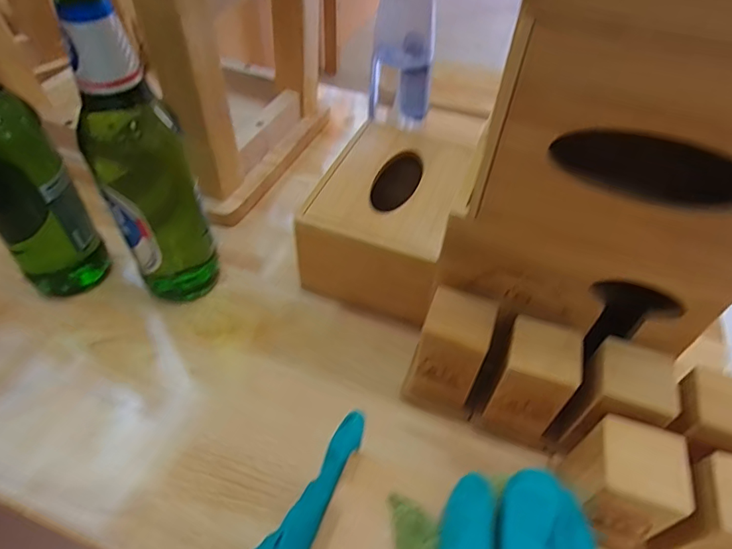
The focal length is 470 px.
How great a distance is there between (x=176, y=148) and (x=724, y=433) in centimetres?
38.9

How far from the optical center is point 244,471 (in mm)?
324

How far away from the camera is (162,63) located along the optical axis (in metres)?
0.37

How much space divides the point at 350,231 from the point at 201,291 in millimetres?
155

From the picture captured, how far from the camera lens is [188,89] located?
38.8 centimetres

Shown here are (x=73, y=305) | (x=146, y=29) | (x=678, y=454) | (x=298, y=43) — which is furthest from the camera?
(x=298, y=43)

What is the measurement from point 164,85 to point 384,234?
8.64 inches

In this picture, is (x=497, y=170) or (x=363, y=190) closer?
(x=497, y=170)

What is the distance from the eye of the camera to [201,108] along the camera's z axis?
1.326 feet

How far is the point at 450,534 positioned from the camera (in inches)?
7.18

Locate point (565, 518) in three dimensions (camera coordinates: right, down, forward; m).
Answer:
(0.080, 0.097, 0.188)

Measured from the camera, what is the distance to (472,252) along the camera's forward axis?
31.0 cm

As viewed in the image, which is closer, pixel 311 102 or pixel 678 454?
pixel 678 454

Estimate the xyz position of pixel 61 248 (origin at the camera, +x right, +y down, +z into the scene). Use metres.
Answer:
(-0.265, -0.023, 0.411)

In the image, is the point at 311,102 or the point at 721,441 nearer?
the point at 721,441

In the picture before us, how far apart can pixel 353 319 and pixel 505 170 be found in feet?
0.67

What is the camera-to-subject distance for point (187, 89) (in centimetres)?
38.8

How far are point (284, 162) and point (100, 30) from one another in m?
0.28

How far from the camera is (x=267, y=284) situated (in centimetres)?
44.2

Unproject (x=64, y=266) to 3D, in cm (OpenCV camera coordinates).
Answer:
(-26.4, -0.7, 41.4)

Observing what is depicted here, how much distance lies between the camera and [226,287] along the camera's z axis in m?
0.43

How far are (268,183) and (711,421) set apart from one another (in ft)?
1.43

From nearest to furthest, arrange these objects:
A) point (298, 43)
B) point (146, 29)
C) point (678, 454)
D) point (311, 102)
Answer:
point (678, 454)
point (146, 29)
point (298, 43)
point (311, 102)
